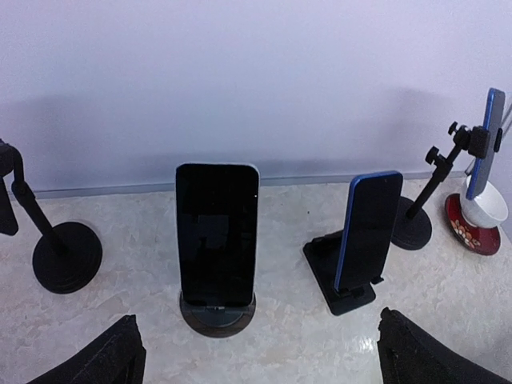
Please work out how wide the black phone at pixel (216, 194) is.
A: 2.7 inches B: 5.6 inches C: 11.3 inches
A: 2.7 inches
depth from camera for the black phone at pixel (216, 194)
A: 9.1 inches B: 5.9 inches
A: 9.1 inches
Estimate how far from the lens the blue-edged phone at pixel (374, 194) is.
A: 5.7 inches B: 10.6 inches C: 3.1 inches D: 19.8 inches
B: 10.6 inches
